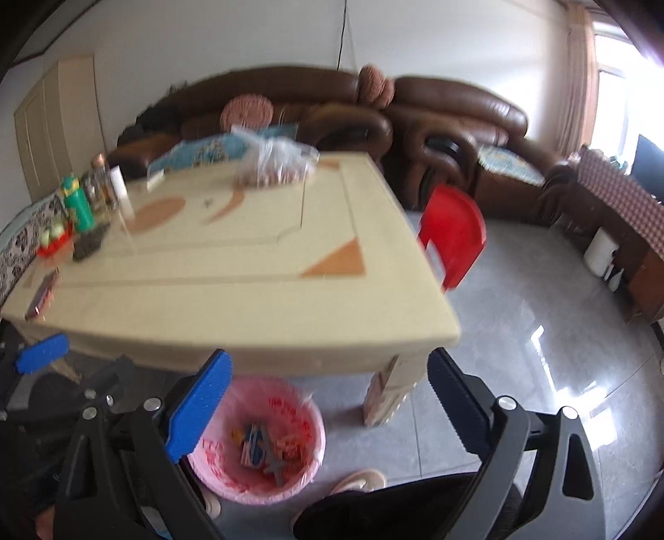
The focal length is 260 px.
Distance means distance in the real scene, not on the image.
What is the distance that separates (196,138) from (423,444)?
6.999 ft

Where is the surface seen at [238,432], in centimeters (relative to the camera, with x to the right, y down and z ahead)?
(-22.3, 37.4, 52.0)

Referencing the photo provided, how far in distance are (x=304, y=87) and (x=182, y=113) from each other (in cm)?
94.8

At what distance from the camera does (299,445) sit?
0.487m

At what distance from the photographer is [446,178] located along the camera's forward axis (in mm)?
1297

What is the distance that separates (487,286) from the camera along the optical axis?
100.4 cm

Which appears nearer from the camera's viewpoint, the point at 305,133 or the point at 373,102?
the point at 305,133

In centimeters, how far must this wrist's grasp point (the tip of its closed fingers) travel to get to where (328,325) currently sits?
18.5

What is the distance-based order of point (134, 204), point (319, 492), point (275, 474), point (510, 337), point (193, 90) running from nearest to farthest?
point (275, 474), point (319, 492), point (134, 204), point (510, 337), point (193, 90)

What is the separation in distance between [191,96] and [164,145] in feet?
1.548

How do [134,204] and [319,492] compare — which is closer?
[319,492]

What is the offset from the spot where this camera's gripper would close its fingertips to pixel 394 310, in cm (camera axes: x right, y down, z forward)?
(8.5, 0.4, 20.1)

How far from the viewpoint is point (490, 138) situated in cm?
148.3

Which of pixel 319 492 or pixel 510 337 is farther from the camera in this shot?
pixel 510 337

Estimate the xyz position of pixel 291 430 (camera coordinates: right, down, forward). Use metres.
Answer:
(-0.086, 0.349, 0.516)

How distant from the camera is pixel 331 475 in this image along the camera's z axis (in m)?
0.512

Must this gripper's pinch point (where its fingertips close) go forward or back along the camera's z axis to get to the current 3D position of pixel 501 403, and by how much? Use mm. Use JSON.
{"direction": "back", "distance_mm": 59}

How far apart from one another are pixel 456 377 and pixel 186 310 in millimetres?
349

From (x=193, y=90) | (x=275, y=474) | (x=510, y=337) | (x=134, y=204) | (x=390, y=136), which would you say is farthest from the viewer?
(x=193, y=90)

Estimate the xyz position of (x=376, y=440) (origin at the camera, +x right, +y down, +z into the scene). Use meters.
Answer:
(0.128, 0.432, 0.584)

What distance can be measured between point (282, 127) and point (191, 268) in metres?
1.326

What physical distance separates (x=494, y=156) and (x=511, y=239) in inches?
20.98

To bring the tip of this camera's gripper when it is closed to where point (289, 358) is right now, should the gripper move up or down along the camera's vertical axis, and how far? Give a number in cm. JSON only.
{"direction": "down", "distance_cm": 5.9}

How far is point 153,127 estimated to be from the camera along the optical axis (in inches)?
49.11

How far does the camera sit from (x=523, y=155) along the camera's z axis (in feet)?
4.476

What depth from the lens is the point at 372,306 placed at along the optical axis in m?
0.335

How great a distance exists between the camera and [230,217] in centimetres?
51.0
